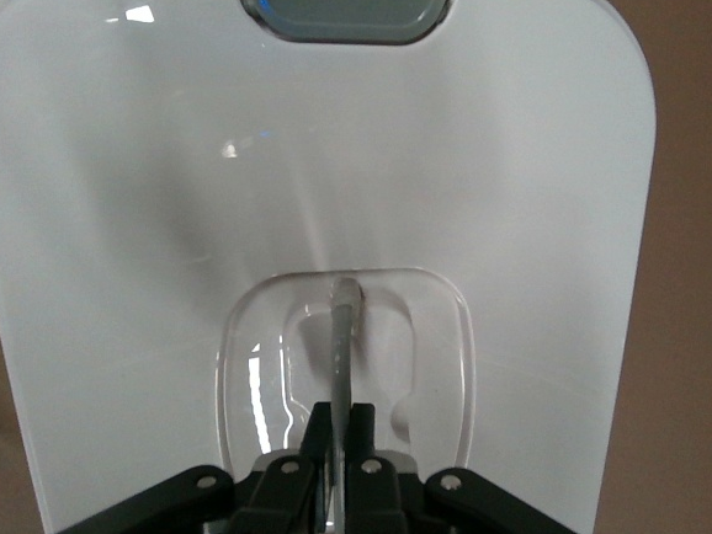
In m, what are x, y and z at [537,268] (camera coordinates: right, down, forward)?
(0.062, 0.001, 0.160)

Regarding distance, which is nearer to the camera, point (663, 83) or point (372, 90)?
point (372, 90)

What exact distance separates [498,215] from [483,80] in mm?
42

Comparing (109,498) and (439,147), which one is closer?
(439,147)

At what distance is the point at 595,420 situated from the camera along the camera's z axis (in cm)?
17.6

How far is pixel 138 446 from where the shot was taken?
0.17m

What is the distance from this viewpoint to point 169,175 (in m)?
0.14

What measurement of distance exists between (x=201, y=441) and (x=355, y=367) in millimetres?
62

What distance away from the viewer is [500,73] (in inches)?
5.35

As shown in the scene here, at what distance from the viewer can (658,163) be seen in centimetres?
38.0

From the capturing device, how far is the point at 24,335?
15.3 cm

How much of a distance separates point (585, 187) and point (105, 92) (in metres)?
0.15

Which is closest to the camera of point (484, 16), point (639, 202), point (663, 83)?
point (484, 16)

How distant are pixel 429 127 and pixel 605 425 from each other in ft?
0.43

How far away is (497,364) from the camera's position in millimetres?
170

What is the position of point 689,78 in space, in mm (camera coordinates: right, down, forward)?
(258, -147, 358)

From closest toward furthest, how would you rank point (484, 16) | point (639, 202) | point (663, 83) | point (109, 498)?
point (484, 16), point (639, 202), point (109, 498), point (663, 83)

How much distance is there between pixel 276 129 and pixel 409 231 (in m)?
0.05

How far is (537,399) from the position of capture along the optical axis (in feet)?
0.57

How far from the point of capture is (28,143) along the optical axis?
0.14 meters

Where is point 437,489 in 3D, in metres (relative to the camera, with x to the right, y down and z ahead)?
(0.019, 0.051, 0.107)

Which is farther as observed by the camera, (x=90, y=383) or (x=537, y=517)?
(x=90, y=383)

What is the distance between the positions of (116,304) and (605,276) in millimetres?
162
